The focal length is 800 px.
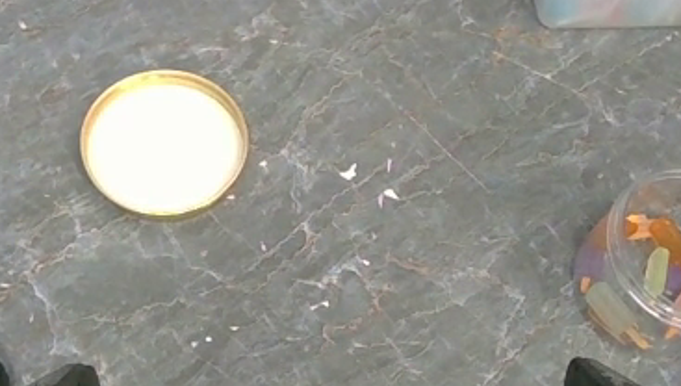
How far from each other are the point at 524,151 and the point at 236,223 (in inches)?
6.61

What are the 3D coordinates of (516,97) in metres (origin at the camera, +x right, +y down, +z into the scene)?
(0.102, -0.054, 0.475)

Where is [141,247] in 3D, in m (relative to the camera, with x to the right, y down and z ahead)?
(-0.100, 0.028, 0.405)

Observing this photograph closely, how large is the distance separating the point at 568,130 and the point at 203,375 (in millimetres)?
250

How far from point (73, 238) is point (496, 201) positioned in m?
0.224

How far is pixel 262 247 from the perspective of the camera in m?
0.413

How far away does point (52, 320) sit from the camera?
38.3cm

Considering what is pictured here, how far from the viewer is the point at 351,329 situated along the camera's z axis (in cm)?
40.0

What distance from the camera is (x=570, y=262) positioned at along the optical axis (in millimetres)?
432

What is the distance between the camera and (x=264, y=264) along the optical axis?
16.10 inches

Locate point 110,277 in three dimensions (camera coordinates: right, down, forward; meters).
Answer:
(-0.114, 0.042, 0.396)

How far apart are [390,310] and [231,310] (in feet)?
0.265

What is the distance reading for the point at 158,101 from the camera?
43.9 centimetres

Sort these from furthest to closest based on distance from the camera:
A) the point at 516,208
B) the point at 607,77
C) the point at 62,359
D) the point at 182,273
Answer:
the point at 607,77
the point at 516,208
the point at 182,273
the point at 62,359

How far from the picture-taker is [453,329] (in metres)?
0.407

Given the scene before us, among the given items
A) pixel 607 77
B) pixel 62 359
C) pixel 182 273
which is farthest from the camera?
pixel 607 77

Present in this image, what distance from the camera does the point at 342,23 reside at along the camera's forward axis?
18.98 inches

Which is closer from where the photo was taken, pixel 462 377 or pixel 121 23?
pixel 462 377

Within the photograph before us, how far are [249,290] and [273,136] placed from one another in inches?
3.54

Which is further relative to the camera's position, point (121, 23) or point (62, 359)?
point (121, 23)

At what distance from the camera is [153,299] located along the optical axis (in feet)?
1.291

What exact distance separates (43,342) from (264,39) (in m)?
0.208

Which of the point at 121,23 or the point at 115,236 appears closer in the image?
the point at 115,236
